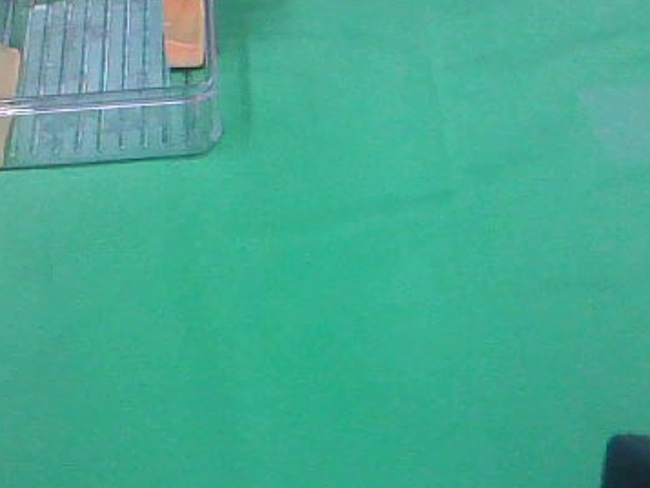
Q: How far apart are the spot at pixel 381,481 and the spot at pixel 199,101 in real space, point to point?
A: Around 7.3 inches.
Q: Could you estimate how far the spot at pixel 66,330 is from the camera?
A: Around 14.8 inches.
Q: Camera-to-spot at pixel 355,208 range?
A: Around 16.4 inches.
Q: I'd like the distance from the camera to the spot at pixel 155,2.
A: Around 19.7 inches.
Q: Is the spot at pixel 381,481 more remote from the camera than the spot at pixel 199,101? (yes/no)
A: No.
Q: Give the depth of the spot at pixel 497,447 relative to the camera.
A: Around 13.8 inches.
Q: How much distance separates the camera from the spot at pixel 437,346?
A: Around 14.7 inches.
